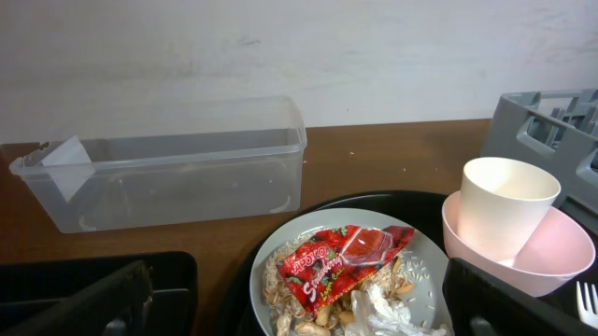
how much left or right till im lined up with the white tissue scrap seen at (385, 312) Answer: right: 6.5 centimetres
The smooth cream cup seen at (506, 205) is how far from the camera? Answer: 25.4 centimetres
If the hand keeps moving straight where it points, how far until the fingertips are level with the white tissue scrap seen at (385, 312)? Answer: 8.4 centimetres
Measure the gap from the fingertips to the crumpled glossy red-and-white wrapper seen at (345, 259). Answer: 17.5 centimetres
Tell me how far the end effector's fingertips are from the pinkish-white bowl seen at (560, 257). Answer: 30.0 centimetres
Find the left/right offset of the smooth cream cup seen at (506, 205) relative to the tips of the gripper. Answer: right: 17.5 centimetres
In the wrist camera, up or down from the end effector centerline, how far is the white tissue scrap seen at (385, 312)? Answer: down: 12.4 centimetres
